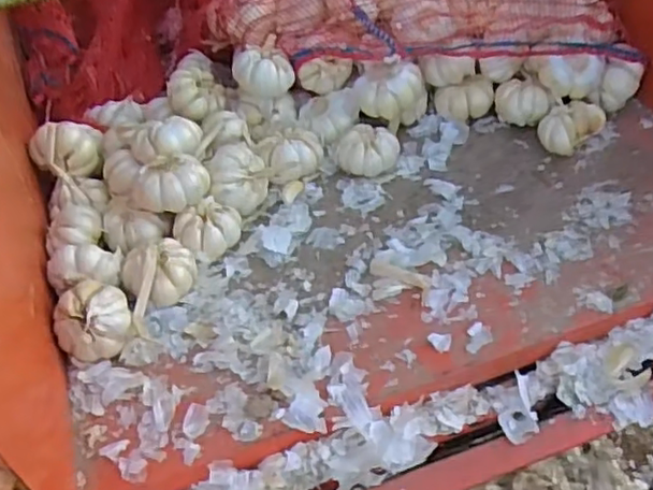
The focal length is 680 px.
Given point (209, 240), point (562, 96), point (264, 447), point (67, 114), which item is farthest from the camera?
point (67, 114)

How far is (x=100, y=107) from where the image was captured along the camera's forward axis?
2.346ft

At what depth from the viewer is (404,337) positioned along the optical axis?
0.523 m

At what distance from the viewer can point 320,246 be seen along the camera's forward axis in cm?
60.6

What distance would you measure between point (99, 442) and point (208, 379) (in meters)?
0.087

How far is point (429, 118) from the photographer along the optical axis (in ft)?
2.361

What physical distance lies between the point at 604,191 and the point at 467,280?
16.8 centimetres

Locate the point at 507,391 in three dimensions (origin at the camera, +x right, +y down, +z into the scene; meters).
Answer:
(0.135, 0.109, 0.509)

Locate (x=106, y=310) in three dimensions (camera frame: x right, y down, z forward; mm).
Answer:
(-165, 49, 516)

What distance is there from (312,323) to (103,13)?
451 mm

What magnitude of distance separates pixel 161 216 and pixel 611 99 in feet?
1.474

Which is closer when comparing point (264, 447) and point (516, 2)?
point (264, 447)

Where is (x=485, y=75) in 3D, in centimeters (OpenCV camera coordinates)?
(16.2, -17.2, 69.7)

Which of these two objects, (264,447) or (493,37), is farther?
(493,37)

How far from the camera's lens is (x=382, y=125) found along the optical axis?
0.699 metres

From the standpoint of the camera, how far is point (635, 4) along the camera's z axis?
2.189ft

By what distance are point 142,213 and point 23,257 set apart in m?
0.112

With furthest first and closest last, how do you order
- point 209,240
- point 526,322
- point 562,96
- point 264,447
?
1. point 562,96
2. point 209,240
3. point 526,322
4. point 264,447

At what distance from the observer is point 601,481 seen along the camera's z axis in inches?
34.25

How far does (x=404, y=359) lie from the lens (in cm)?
50.9

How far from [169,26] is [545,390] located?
0.628m

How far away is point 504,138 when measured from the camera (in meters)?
0.698
